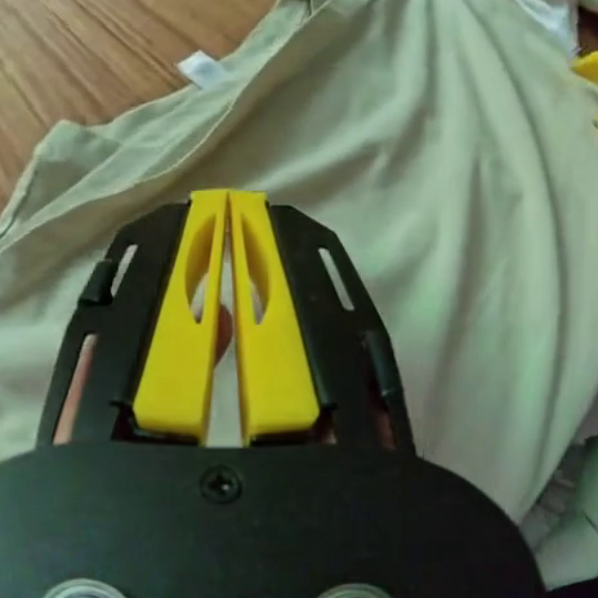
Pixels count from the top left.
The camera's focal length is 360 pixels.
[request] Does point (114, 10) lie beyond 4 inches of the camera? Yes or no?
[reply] Yes.
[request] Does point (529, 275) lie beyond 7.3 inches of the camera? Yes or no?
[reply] Yes.
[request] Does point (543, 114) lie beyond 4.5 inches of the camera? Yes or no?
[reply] Yes.
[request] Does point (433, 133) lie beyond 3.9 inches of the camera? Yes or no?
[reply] Yes.
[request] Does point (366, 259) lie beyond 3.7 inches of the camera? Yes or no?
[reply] Yes.
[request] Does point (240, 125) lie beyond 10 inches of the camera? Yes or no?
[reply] No.
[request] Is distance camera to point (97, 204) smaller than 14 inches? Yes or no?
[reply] Yes.
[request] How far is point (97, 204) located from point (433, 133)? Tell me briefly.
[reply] Around 9.5 inches.
